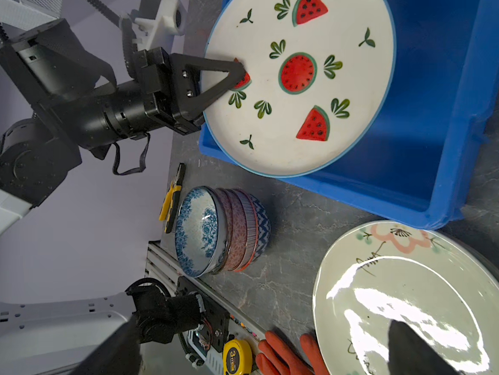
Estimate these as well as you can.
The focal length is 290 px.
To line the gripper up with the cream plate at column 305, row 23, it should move 46 mm to the right and 83 mm up.
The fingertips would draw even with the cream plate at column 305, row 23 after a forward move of 259 mm.
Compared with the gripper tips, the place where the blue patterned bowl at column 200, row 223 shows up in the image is higher.
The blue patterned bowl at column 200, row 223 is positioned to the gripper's left.
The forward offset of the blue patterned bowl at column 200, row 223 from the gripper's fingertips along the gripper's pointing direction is 312 mm.
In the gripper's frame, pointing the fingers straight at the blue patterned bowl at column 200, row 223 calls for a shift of 96 mm to the left and 181 mm down.
